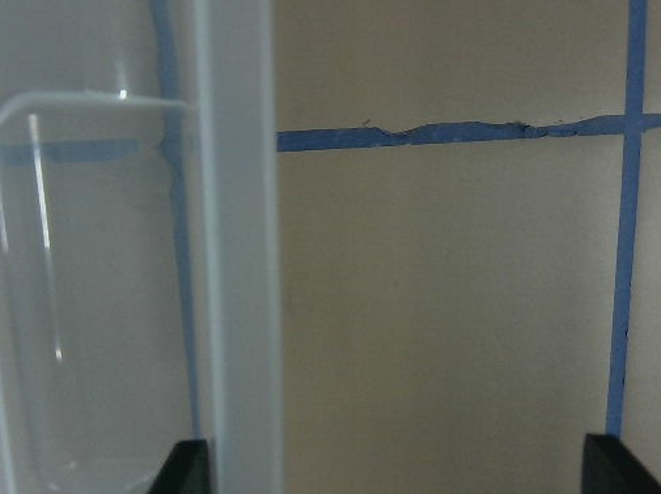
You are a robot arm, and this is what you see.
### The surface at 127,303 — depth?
31.9 centimeters

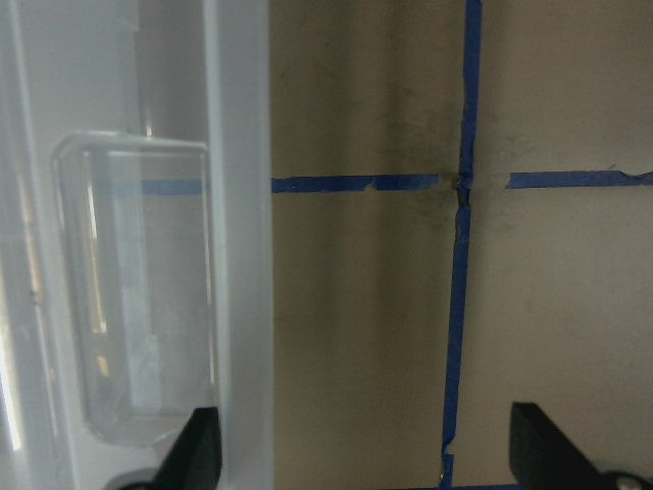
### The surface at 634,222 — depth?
31.6 centimeters

